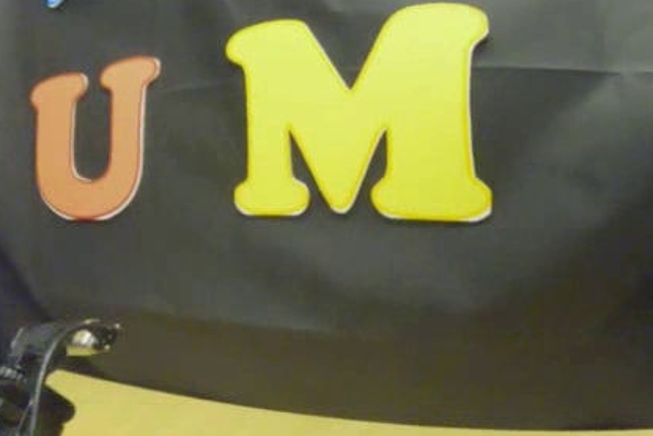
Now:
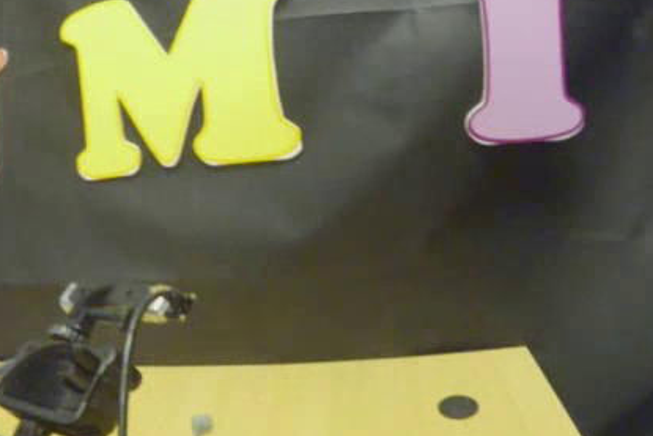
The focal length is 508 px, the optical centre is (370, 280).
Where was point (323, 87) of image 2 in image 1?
[519, 147]
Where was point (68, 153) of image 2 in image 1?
[226, 182]
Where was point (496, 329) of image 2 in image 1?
[649, 411]
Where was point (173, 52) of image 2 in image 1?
[357, 89]
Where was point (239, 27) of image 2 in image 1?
[434, 70]
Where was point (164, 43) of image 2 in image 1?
[347, 77]
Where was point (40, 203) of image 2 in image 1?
[186, 230]
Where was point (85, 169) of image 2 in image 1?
[244, 201]
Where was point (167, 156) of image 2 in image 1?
[340, 201]
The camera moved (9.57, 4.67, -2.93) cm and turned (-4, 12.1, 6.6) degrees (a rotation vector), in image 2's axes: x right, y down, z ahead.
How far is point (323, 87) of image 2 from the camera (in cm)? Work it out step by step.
Match in image 1: (519, 147)
Lens distortion: too large to triangulate
Depth by eye ≈ 62.1 cm
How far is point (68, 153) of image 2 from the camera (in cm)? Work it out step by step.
Match in image 1: (226, 182)
Lens distortion: too large to triangulate
Depth by eye ≈ 66.1 cm
